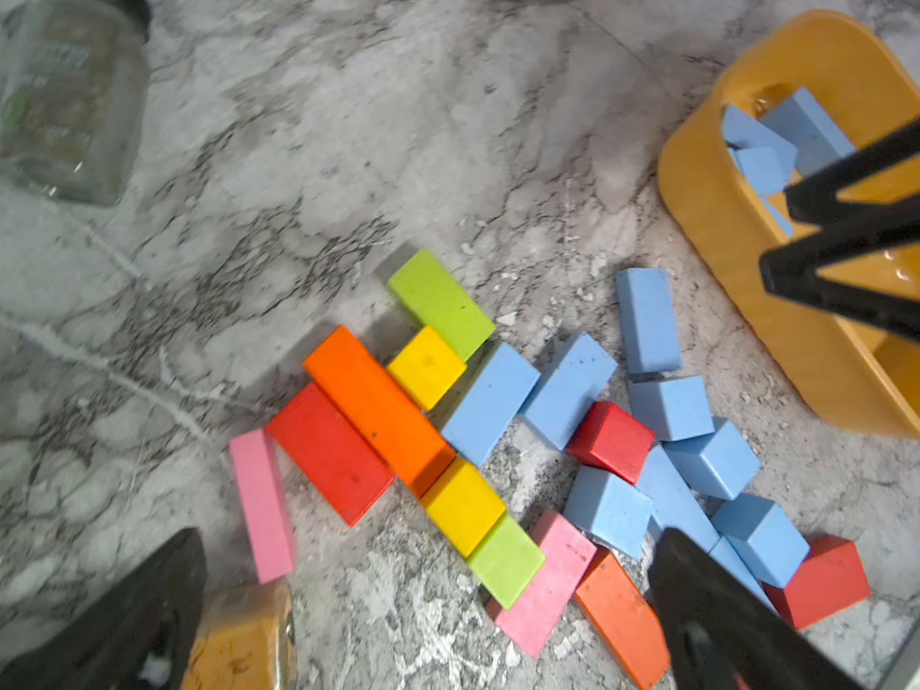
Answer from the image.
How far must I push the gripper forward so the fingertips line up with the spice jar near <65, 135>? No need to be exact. 6 inches
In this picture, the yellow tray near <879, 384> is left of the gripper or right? Right
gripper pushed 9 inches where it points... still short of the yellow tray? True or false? False
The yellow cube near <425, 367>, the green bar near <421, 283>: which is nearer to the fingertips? The yellow cube
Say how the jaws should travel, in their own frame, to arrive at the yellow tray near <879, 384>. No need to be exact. Right by 9 inches, then down by 2 inches, then forward by 5 inches
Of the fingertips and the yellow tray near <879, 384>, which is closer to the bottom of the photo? The fingertips
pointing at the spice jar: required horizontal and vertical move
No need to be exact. Left by 6 inches, then up by 2 inches
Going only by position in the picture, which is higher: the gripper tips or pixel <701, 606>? The gripper tips
